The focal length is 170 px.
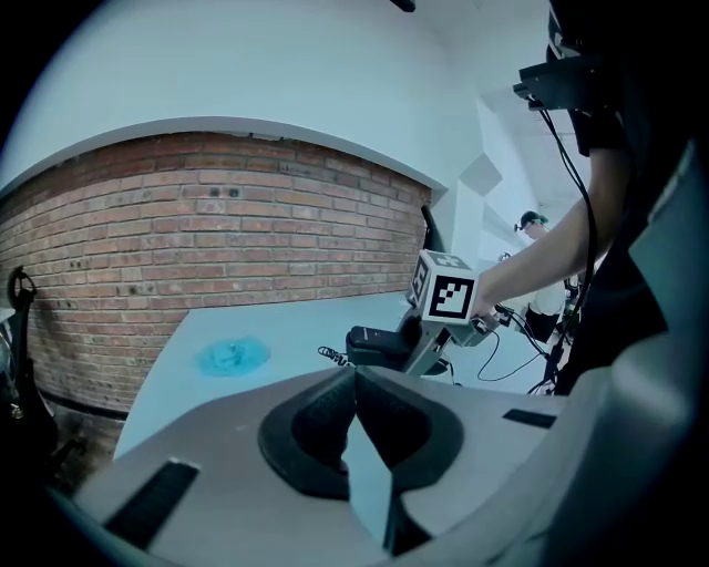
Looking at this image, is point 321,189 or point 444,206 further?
point 444,206

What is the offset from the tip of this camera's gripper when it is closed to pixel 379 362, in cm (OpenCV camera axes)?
(3.1, 7.0, 13.0)

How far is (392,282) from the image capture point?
953 millimetres

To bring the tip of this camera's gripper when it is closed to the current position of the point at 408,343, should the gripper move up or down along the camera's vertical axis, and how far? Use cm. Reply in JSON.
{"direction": "down", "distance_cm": 4.6}

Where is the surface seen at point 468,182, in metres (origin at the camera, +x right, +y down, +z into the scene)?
(0.682, -0.596, 0.805)

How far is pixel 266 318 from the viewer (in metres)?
0.532

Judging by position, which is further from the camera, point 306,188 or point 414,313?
point 306,188

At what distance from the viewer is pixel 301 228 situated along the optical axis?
643mm

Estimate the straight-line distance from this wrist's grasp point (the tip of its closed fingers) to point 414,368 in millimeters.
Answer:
153

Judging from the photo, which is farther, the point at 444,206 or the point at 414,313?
the point at 444,206

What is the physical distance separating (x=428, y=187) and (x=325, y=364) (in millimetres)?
1081

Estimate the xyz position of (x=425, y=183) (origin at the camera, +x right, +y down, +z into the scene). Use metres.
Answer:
(0.400, -0.548, 0.815)

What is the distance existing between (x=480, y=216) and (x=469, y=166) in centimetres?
38.1

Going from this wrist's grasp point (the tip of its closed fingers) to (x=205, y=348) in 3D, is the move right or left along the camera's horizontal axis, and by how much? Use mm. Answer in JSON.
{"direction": "left", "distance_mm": 388}

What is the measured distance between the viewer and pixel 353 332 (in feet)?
0.821

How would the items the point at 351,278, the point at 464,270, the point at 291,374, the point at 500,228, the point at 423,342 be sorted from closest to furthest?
the point at 464,270 → the point at 423,342 → the point at 291,374 → the point at 351,278 → the point at 500,228

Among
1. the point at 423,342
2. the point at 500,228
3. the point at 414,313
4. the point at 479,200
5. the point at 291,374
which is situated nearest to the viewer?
the point at 423,342

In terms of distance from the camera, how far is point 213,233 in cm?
48.7

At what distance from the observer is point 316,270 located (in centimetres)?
71.7

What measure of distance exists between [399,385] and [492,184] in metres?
1.352

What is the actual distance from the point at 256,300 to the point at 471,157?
4.178 ft

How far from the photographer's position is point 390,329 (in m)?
0.554

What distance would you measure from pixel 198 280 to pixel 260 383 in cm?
49.3

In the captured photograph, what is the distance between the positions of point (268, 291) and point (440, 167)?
1.039 m

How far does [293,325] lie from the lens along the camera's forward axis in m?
0.517

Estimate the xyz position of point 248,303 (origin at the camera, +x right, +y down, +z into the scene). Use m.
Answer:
(-0.423, 0.091, 0.609)

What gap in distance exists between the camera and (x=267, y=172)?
1.708 feet
